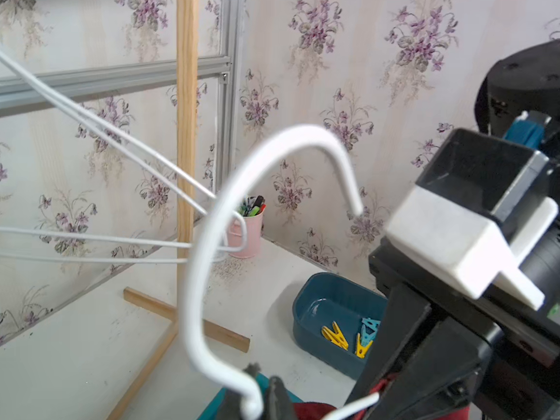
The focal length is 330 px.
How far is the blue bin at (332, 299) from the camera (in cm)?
66.4
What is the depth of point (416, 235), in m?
0.115
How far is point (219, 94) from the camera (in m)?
0.838
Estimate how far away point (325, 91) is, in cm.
72.0
